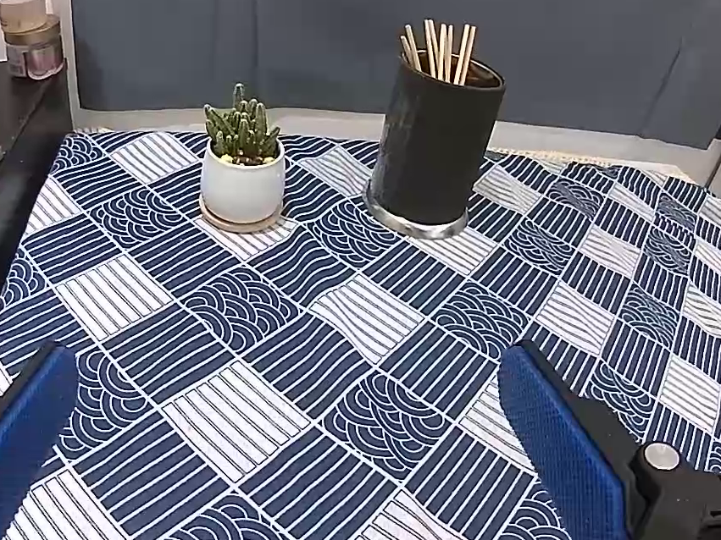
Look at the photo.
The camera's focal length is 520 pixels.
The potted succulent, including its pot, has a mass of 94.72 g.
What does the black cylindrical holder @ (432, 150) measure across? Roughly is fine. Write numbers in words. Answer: Ten centimetres
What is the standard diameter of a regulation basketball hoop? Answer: A regulation basketball hoop has an inside diameter of 18 inches, or approximately 45.7 centimetres.
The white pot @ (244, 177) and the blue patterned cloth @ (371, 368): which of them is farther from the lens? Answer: The white pot
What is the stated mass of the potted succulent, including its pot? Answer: The stated mass of the potted succulent, including its pot, is 94.72 g.
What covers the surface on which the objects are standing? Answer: A blue and white patterned cloth
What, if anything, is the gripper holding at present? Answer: The gripper is holding nothing.
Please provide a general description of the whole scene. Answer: A small green succulent in a white pot and a dark cylindrical container of thin wooden sticks stand on a blue and white patterned cloth. Two blue-padded gripper fingers are visible at the lower edges of the view. A dark grey fabric hangs behind the cloth, and jars stand on a dark surface at the upper left.
